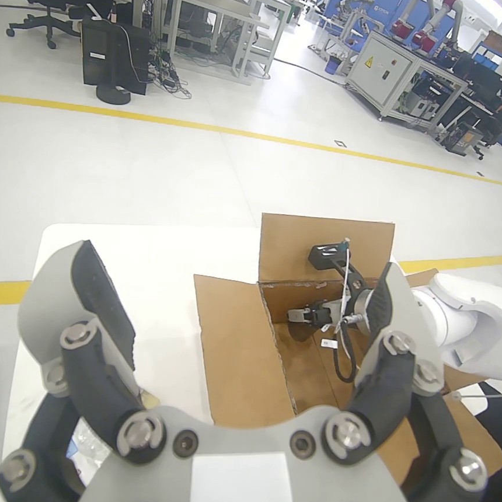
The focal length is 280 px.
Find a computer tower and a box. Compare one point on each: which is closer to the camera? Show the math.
Computer tower: pixel (115, 49), depth: about 200.0 cm
Box: pixel (262, 376), depth: about 35.8 cm
Depths: 35.8 < 200.0
Answer: box
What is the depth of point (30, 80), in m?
1.925
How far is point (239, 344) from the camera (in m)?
0.367
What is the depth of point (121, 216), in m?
1.455
